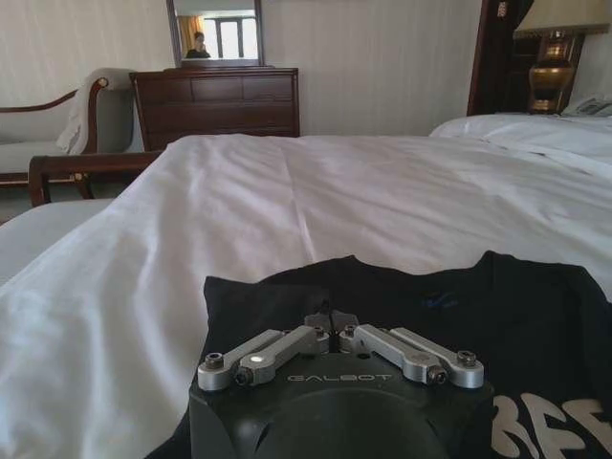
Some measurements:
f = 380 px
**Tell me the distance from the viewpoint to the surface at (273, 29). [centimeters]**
Its depth is about 299.9 centimeters.

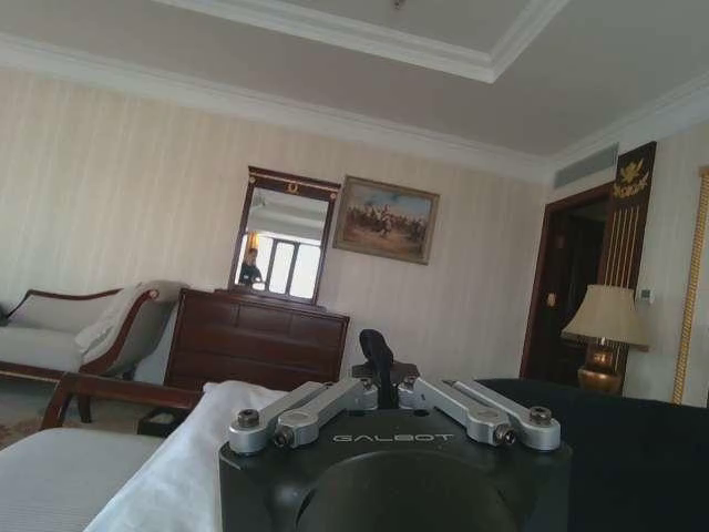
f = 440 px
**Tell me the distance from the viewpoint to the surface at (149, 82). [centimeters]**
Its depth is about 343.7 centimeters.

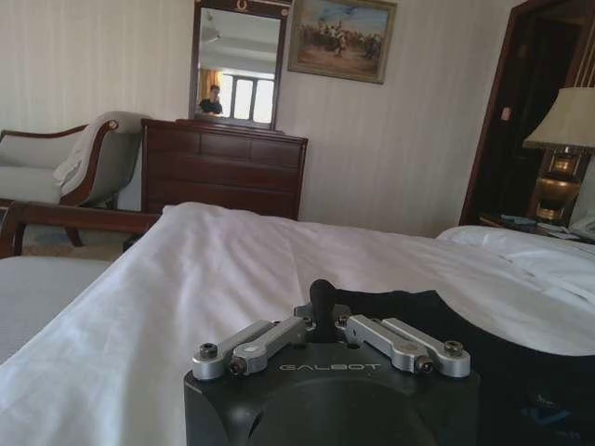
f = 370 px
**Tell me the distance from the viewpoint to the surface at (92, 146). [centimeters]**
Its depth is about 228.8 centimeters.

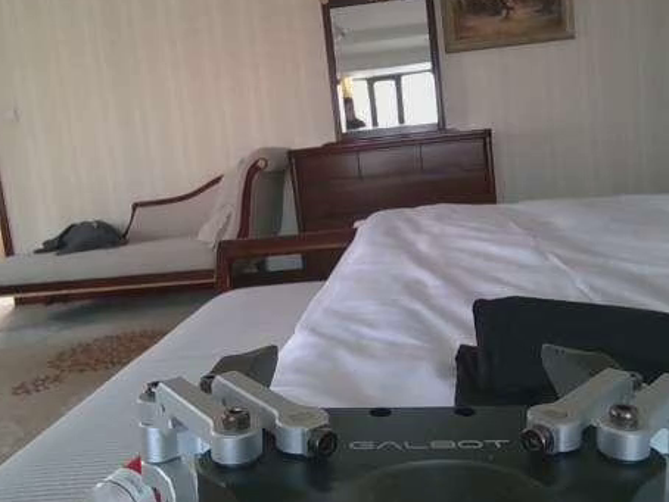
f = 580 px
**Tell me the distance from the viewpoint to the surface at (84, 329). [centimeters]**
Its depth is about 338.7 centimeters.

